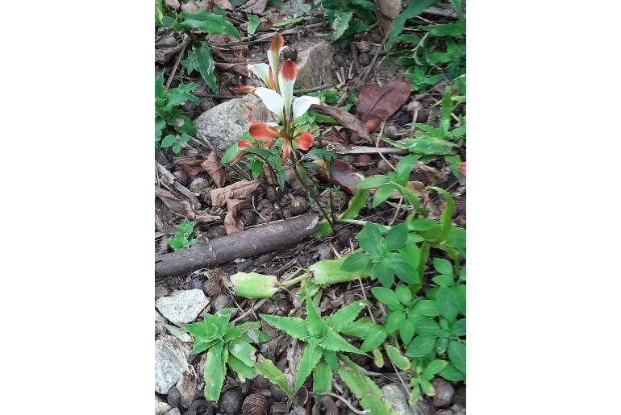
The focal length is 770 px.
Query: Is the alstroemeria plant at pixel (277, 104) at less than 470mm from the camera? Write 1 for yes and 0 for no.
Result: 0
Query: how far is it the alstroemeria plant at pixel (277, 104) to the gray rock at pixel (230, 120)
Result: My estimate is 188mm.
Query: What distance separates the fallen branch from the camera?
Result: I'd say 1017mm.
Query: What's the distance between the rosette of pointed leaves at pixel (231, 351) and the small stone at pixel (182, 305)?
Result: 96mm
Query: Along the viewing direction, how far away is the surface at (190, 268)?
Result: About 1014mm.
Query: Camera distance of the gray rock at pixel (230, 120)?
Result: It's roughly 1106mm from the lens.
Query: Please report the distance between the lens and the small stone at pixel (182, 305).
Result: It's about 993mm away.
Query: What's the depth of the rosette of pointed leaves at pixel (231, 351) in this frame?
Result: It's about 946mm away.
